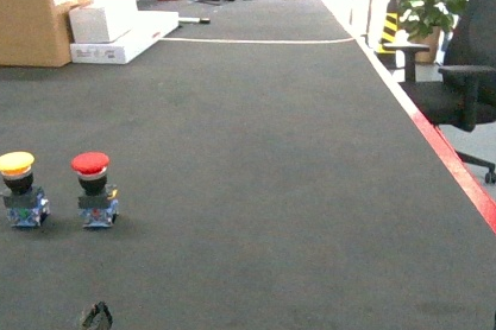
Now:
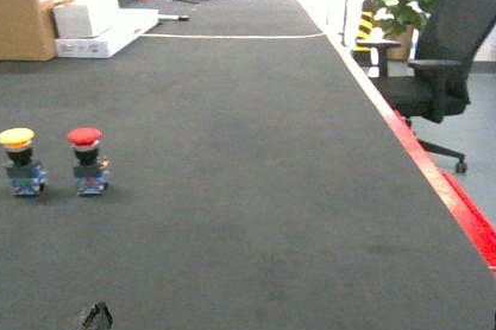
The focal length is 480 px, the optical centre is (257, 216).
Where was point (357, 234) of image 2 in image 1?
[404, 285]
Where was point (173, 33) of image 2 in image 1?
[193, 37]
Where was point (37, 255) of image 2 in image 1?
[32, 306]
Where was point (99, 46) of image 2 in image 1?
[116, 52]
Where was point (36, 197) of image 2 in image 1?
[36, 229]
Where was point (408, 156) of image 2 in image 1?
[456, 184]
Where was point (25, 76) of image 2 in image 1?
[37, 84]
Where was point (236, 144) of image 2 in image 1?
[260, 165]
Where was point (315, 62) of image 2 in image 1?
[345, 70]
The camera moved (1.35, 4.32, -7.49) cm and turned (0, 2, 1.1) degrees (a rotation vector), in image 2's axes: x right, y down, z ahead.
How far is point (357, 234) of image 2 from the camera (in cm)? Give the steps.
In image 1: (404, 285)
Lens distortion: small
Without the rotation = (404, 285) rotated by (0, -2, -1.1) degrees = (387, 282)
Parallax in y = 282 - 234 = 48 px
Pixels from centre = 282 - 216 = 66 px
Depth = (focal length * move down - pixels from centre * move ahead) / parallax = (480 * 4.32 - 66 * (-7.49)) / 48 = (2073.6 - (-494.34)) / 48 = 2567.94 / 48 = 53.5 cm
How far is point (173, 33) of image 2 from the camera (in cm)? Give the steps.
In image 1: (193, 37)
Lens distortion: small
Without the rotation = (193, 37) rotated by (0, -2, -1.1) degrees = (172, 37)
Parallax in y = 37 - 33 = 4 px, too small to triangulate
Estimated depth: about 151.1 cm
